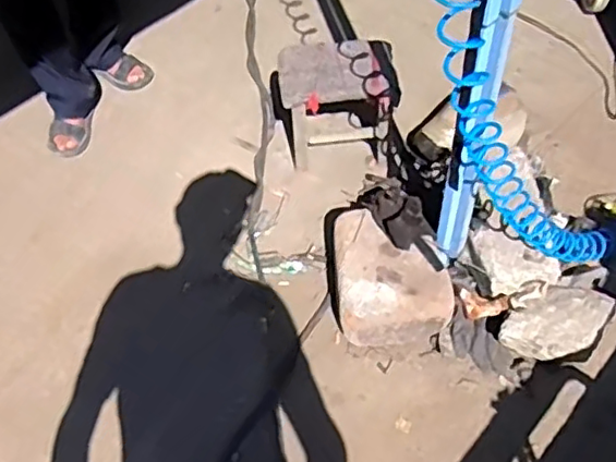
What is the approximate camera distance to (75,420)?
4.350ft

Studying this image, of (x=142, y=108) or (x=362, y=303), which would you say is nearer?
(x=362, y=303)

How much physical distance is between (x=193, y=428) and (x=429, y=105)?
97.6 centimetres

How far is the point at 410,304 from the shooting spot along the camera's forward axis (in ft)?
4.22

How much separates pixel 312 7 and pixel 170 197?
74.6 centimetres

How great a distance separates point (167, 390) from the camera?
4.458ft

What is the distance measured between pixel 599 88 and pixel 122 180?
1.25 m

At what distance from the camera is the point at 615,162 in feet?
5.12

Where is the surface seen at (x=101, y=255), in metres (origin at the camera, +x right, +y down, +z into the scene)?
(-0.488, 0.058, 1.563)

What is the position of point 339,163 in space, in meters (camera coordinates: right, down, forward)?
(0.079, -0.168, 1.656)

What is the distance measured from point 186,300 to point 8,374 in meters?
0.40

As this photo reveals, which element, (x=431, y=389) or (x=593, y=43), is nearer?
(x=431, y=389)

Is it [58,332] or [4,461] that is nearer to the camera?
[4,461]

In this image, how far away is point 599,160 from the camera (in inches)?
61.99

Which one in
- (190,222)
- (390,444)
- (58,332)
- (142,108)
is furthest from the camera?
(142,108)

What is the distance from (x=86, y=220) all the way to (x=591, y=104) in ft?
4.28

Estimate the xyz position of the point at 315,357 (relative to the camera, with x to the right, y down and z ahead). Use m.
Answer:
(0.016, 0.266, 1.381)

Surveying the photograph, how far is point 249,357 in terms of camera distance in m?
1.39

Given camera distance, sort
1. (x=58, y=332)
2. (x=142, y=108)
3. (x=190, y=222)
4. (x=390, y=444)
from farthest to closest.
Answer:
(x=142, y=108)
(x=190, y=222)
(x=58, y=332)
(x=390, y=444)

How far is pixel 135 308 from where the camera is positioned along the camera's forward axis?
1476 millimetres

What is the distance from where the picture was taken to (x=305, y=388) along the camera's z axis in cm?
134.4

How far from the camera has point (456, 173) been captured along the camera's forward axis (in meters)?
1.22

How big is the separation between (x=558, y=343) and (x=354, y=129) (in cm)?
71.8
